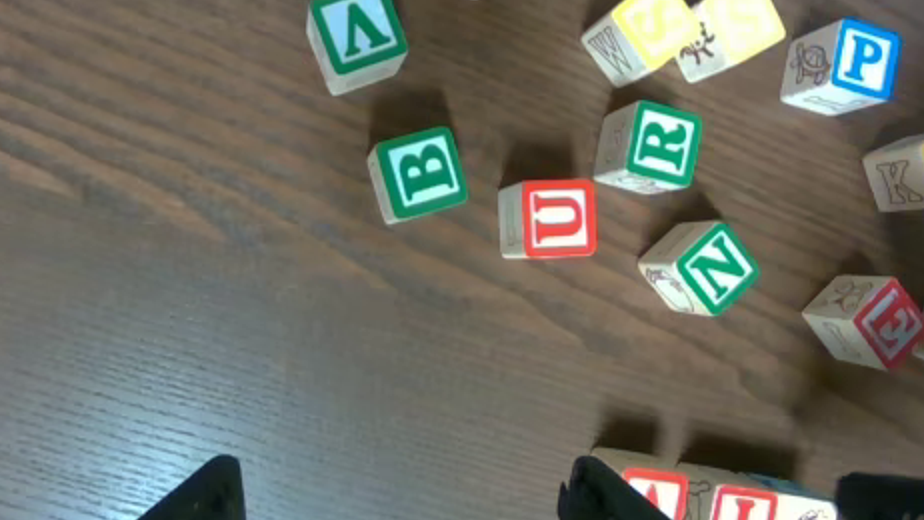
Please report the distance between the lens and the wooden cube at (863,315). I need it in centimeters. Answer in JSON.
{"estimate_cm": 27.7}
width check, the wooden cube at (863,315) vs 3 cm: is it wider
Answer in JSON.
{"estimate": true}
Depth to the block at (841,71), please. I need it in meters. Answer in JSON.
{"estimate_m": 0.274}
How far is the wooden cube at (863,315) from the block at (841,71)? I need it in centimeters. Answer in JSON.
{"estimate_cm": 10.5}
